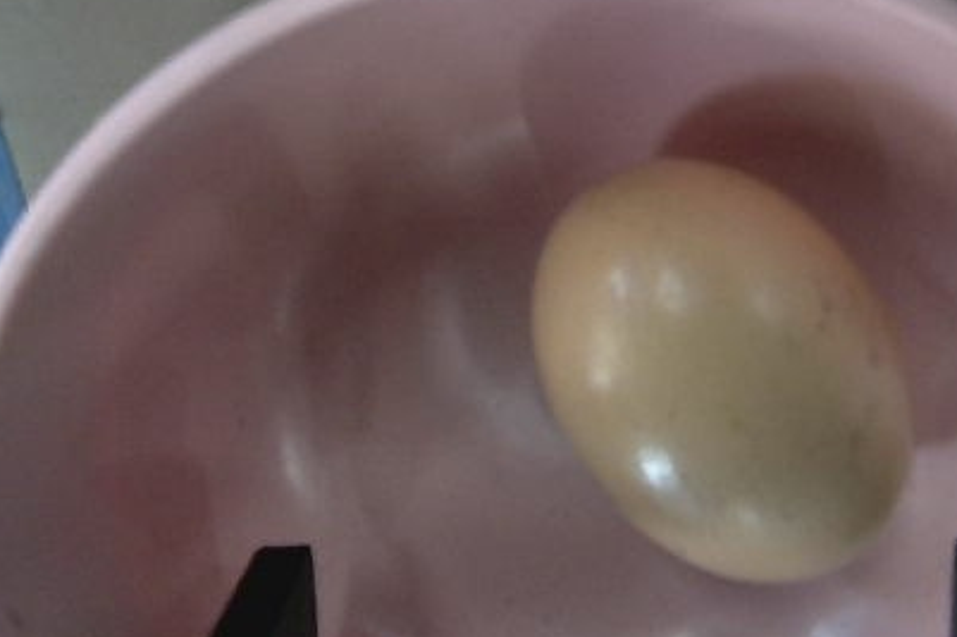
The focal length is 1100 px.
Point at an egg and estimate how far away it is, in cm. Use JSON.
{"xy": [721, 382], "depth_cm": 12.7}
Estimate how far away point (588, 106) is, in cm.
14.2
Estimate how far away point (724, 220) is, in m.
0.130
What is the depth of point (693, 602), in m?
0.167
